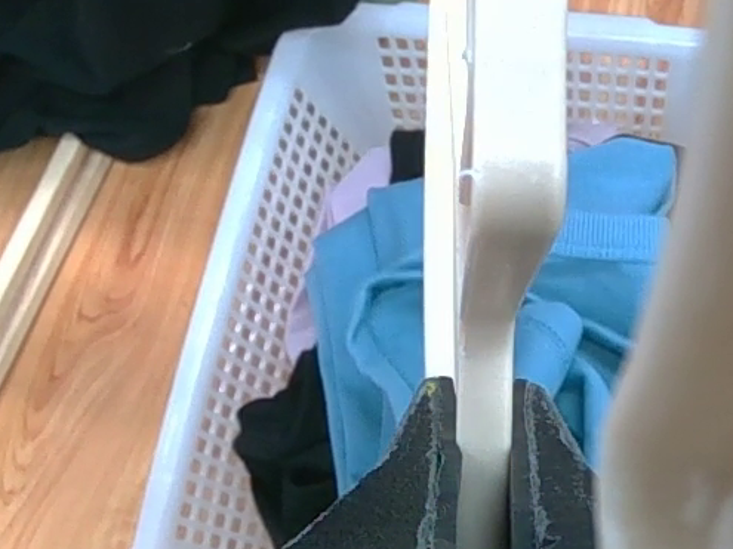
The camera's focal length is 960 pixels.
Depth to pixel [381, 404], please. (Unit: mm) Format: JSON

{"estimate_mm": 419}

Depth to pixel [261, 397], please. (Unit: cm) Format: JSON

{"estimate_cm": 52.0}

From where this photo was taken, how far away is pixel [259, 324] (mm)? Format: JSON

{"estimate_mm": 519}

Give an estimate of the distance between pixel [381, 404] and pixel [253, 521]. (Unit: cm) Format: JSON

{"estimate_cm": 13.7}

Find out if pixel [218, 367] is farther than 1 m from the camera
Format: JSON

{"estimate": false}

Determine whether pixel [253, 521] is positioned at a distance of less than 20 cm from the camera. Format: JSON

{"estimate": false}

